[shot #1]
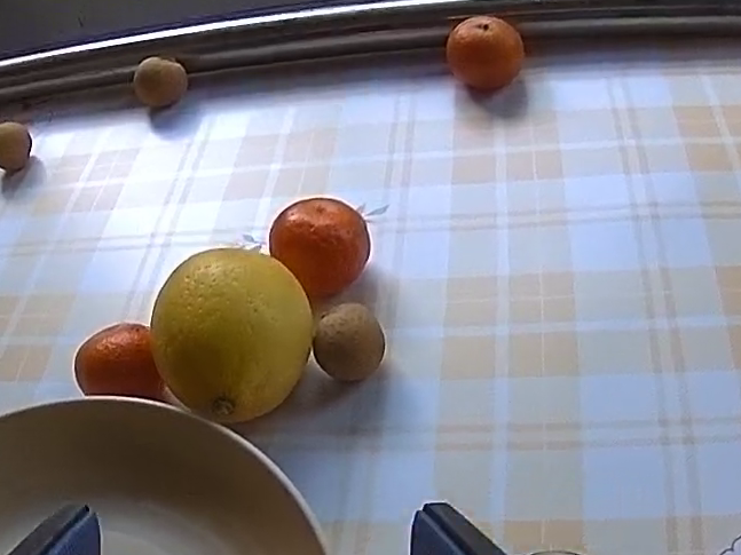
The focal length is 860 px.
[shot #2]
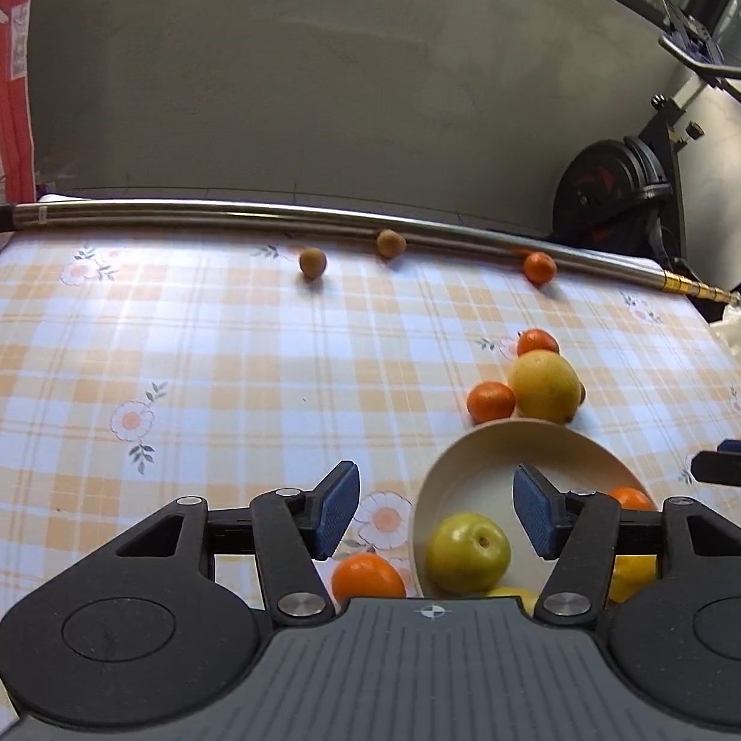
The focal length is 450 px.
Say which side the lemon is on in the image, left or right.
right
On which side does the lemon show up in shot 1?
left
